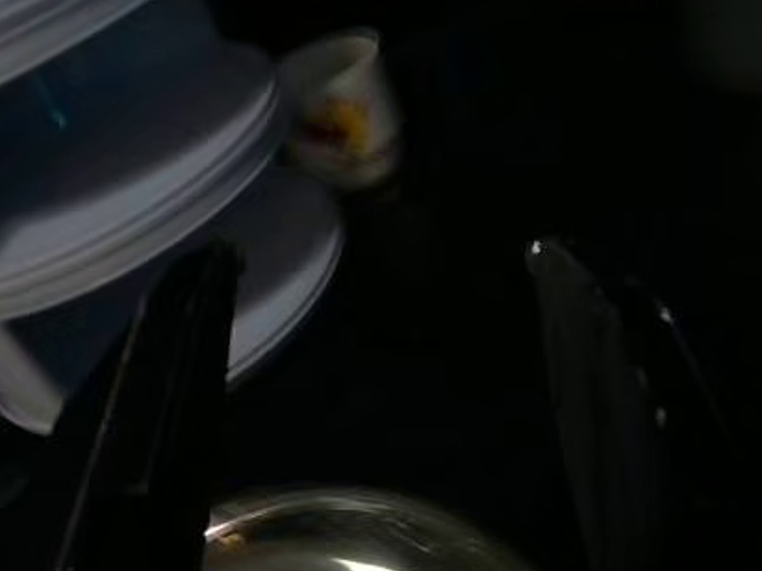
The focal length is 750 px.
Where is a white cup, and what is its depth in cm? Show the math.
Pixel: (345, 139)
Edges: (318, 41), (360, 188)
Size in pixels = √((360 − 318)² + (188 − 41)²) = 153 px
Physical size ≈ 10.6 cm
Distance from the camera = focal length × physical size / size in pixels = 750 × 10.6 / 153 = 52.0 cm
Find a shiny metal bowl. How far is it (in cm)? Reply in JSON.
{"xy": [299, 557], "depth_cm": 23.5}
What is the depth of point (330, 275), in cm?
43.5
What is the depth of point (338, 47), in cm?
52.1
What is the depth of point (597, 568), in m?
0.07
